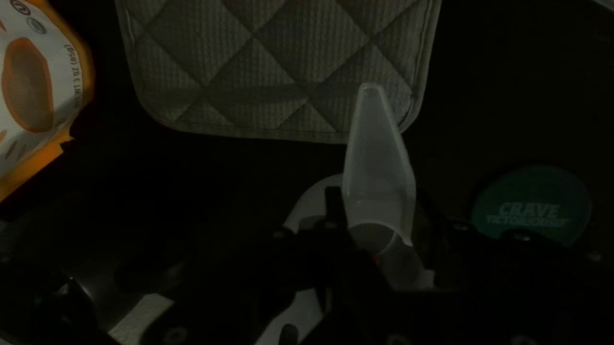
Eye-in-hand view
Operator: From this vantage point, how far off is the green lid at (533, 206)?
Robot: ~27cm
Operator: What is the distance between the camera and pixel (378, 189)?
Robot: ~17cm
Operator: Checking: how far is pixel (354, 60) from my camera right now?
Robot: ~23cm
